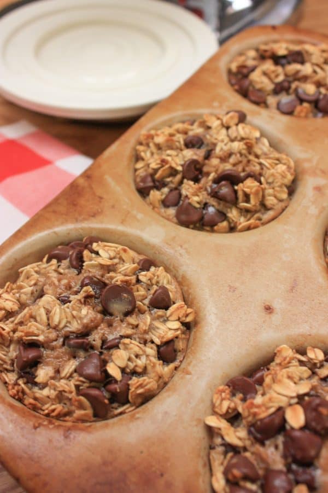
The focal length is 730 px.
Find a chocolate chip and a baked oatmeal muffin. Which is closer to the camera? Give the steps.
Chocolate chip: pixel (302, 445), depth ≈ 22.7 cm
Baked oatmeal muffin: pixel (213, 173), depth ≈ 30.3 cm
Comparison: 22.7 < 30.3
Answer: chocolate chip
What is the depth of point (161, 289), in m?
0.266
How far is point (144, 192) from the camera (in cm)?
30.6
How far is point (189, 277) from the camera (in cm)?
27.5
